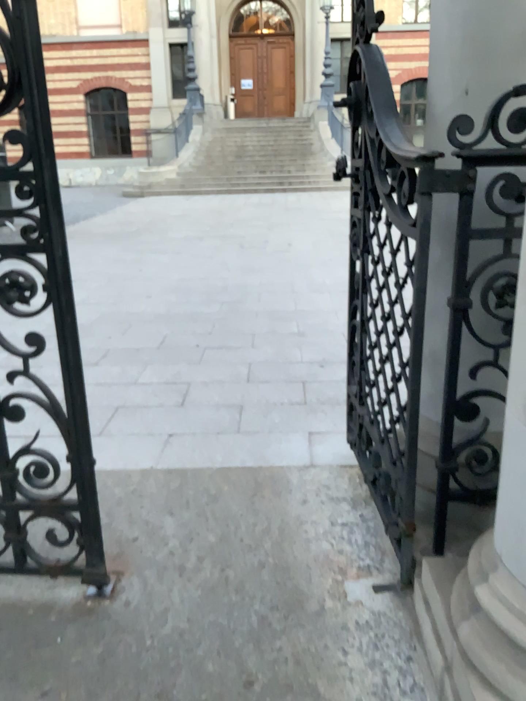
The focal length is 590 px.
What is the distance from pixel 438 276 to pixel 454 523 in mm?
680

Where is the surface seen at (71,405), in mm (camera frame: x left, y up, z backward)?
(444, -146, -1370)

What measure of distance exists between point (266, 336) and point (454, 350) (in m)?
2.22

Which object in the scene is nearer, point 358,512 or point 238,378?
point 358,512

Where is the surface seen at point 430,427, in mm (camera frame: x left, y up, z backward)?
(-471, -236, -1646)

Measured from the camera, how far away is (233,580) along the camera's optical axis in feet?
5.24

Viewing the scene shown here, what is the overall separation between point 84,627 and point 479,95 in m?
1.62

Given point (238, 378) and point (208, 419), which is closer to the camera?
point (208, 419)

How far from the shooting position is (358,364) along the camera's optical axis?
80.0 inches

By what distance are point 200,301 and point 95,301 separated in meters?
0.85

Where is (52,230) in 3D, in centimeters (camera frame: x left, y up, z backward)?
(46, 25, -130)

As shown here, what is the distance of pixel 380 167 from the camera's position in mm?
1614

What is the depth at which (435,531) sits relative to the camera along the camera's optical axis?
1.55 m

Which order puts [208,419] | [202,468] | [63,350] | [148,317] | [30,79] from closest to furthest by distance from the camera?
[30,79]
[63,350]
[202,468]
[208,419]
[148,317]

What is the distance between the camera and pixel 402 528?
154 cm

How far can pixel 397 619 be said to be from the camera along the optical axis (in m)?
1.45

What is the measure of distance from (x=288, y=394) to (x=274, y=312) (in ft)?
4.95

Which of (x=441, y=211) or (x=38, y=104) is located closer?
(x=38, y=104)

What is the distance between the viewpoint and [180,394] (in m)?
2.91

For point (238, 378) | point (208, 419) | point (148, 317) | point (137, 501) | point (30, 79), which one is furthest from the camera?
point (148, 317)

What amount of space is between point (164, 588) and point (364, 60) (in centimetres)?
153

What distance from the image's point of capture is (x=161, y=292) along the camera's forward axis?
194 inches

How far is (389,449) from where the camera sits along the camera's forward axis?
1.56 metres
